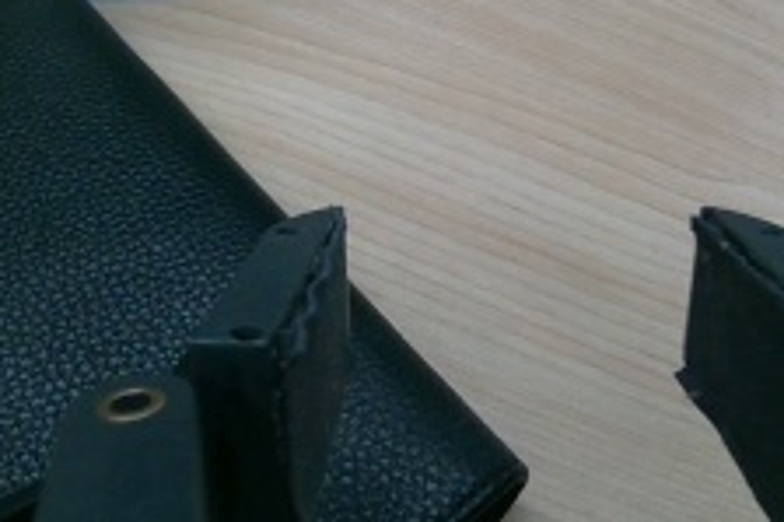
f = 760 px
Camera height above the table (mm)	147
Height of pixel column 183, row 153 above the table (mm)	17
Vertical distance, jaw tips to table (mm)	59
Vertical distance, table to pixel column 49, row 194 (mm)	17
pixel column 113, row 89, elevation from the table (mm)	17
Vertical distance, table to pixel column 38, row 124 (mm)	17
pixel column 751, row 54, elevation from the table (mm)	0
